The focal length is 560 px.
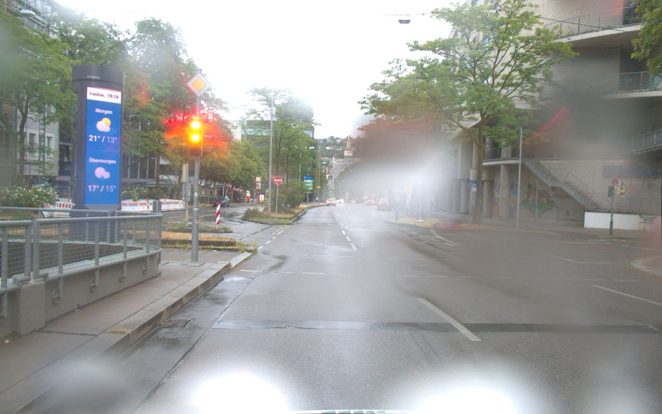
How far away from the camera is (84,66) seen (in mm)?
16076

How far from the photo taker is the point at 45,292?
19.7 ft

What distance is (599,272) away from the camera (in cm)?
1377

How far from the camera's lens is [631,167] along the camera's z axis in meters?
38.4

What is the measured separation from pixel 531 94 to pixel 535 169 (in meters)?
5.44

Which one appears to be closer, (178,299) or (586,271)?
(178,299)

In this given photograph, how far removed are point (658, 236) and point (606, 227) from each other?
5.75 m

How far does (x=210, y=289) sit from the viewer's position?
10116 mm

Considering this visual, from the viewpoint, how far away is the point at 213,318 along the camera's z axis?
7.51 metres

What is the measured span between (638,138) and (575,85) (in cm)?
649

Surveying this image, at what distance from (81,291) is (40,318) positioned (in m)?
1.08

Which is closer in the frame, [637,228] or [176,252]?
[176,252]

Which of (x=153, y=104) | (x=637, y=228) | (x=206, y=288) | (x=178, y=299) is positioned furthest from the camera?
(x=153, y=104)

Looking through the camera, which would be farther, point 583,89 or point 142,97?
point 142,97

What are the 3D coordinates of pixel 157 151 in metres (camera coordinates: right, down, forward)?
(-17.31, -4.81, 53.96)

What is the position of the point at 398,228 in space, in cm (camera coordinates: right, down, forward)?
(378, 147, 3410)

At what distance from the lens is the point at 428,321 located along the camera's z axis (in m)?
7.63

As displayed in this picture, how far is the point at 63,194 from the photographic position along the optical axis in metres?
45.1

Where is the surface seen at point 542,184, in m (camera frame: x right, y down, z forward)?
(16.23, -1.41, 43.75)

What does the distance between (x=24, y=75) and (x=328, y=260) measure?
21370mm

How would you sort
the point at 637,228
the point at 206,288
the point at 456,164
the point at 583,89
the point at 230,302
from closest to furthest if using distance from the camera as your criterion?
the point at 230,302, the point at 206,288, the point at 637,228, the point at 583,89, the point at 456,164

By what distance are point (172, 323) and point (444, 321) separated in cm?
364

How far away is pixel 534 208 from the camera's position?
44.5m
